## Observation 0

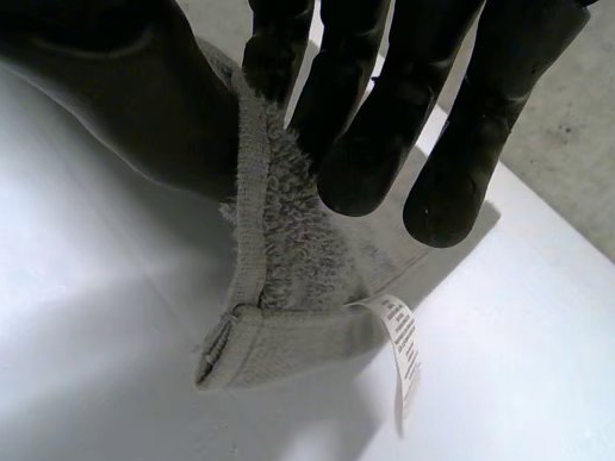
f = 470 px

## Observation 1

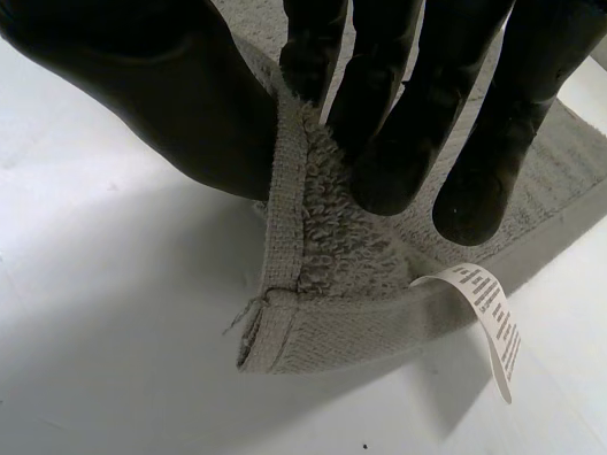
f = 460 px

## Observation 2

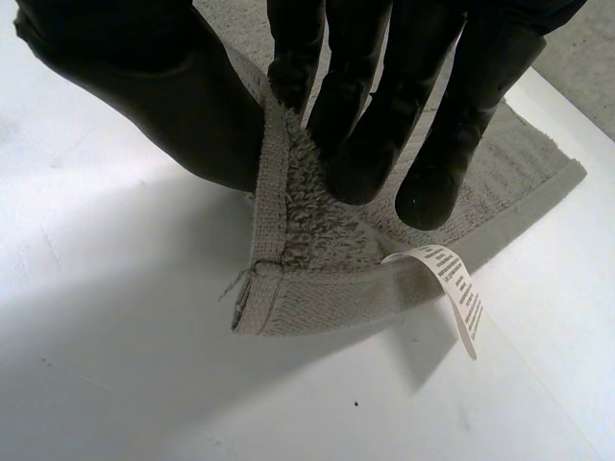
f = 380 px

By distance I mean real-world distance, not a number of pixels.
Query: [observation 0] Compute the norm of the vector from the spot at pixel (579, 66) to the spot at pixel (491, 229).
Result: ~273mm
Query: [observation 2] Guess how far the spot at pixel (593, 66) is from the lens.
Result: ~551mm
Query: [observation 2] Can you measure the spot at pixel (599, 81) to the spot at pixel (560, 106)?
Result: ~80mm
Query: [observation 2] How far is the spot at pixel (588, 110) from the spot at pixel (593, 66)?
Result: ~61mm
